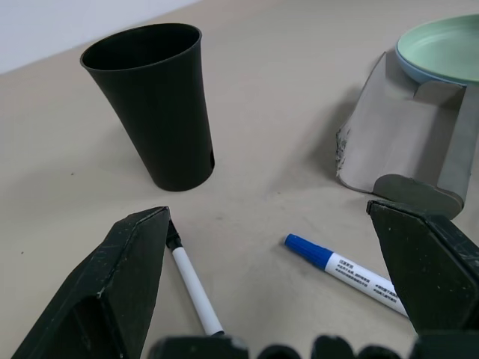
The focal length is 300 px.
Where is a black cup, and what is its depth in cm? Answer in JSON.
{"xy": [156, 101], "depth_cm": 17.0}
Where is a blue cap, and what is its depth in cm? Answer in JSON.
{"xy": [308, 250], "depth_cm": 17.1}
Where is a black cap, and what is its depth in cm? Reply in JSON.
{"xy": [174, 238], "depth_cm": 18.7}
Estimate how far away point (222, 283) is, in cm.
17.1
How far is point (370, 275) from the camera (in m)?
0.153
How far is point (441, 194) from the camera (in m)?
0.171
